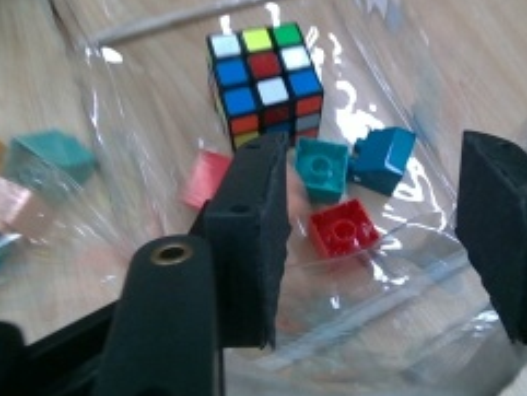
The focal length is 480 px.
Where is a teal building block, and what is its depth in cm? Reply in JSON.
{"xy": [320, 154], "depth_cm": 28.9}
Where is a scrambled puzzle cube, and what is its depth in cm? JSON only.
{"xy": [265, 84], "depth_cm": 26.1}
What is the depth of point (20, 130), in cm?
29.3
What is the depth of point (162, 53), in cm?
33.2
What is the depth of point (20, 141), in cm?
25.6
